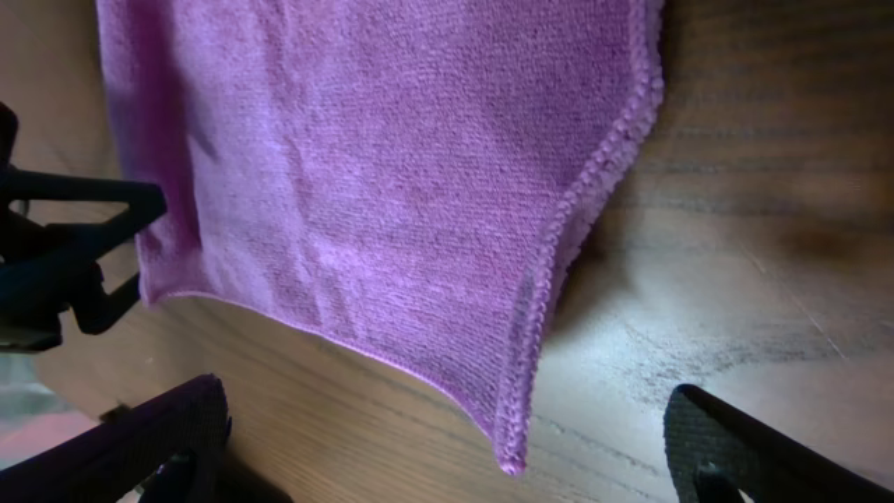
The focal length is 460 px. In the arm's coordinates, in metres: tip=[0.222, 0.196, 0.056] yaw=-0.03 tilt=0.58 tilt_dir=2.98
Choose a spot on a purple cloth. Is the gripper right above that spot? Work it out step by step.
Purple cloth: at (383, 144)
Spot straight below the gripper: (528, 326)
Error right in the picture ~ -0.071 m
Error up in the picture ~ 0.043 m
Picture right, in the arm's axes = (cos(yaw), sin(yaw)) = (cos(-0.03), sin(-0.03)) = (1.000, -0.030)
Picture up, in the arm's axes = (-sin(yaw), cos(yaw)) = (0.030, 1.000)
Move = error right * picture right + error up * picture up = -0.071 * (1.000, -0.030) + 0.043 * (0.030, 1.000) = (-0.070, 0.045) m
Goal = tip + move = (0.222, 0.196) + (-0.070, 0.045) = (0.152, 0.241) m
Distance to move = sqrt((-0.070)**2 + 0.045**2) = 0.083 m
Lined up (within 0.02 m)? 0.083 >= 0.02, so no
